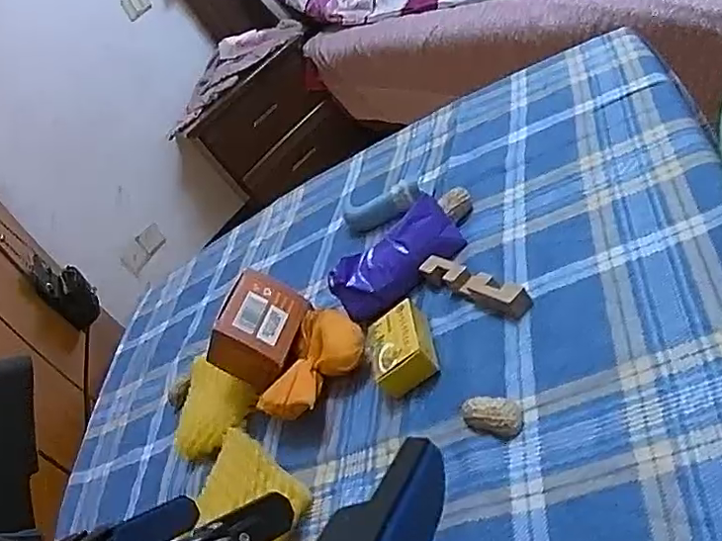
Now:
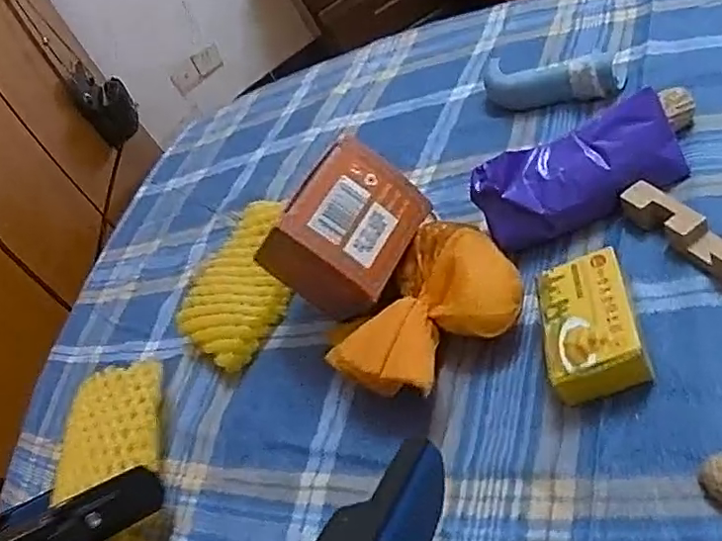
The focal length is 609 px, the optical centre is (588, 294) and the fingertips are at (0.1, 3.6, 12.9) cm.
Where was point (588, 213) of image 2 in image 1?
[404, 285]
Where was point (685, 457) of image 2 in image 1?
[456, 408]
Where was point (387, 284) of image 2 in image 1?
[287, 355]
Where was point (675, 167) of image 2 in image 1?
[453, 242]
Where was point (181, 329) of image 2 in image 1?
[168, 429]
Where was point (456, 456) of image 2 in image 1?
[338, 446]
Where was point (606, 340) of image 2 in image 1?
[402, 350]
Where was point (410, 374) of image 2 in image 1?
[303, 398]
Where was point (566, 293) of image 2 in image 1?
[383, 331]
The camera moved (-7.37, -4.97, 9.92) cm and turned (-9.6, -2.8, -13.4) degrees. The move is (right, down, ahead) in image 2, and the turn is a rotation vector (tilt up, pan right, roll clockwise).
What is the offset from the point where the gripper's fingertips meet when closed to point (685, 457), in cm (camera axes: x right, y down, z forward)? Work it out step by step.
Same point in image 1: (456, 408)
Lens distortion: small
Without the rotation = (456, 408) rotated by (9.6, 2.8, 13.4) degrees = (478, 276)
Shift in x = 478 − 685 = -207 px
Pixels from centre = 478 − 588 = -110 px
Depth = (focal length × move right − pixels from centre × move ahead) / shift = (609 × (-7.37) − (-110) × 9.92) / (-207) = (-4488.33 − (-1091.2)) / (-207) = -3397.13 / (-207) = 16.4 cm
Right of the camera = (x − centre x) × depth / focal length = (685 − 588) × 16.4 / 609 = 2.6 cm
Down from the camera = (y − centre y) × depth / focal length = (457 − 294) × 16.4 / 609 = 4.4 cm
Offset = (right, down, depth) − fingertips = (2.6, 4.4, 16.4) − (0.1, 3.6, 12.9) = (2.5, 0.8, 3.5) cm
Between the fingers? no
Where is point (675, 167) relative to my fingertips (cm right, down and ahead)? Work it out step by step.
Same point in image 1: (453, 242)
Lens distortion: small
Without the rotation = (453, 242) rotated by (9.6, 2.8, 13.4) degrees = (508, 111)
Shift in x = 508 − 675 = -167 px
Pixels from centre = 508 − 588 = -80 px
Depth = (focal length × move right − pixels from centre × move ahead) / shift = (609 × (-7.37) − (-80) × 9.92) / (-167) = (-4488.33 − (-793.6)) / (-167) = -3694.73 / (-167) = 22.1 cm
Right of the camera = (x − centre x) × depth / focal length = (675 − 588) × 22.1 / 609 = 3.2 cm
Down from the camera = (y − centre y) × depth / focal length = (167 − 294) × 22.1 / 609 = -4.6 cm
Offset = (right, down, depth) − fingertips = (3.2, -4.6, 22.1) − (0.1, 3.6, 12.9) = (3.1, -8.2, 9.2) cm
Between the fingers? no
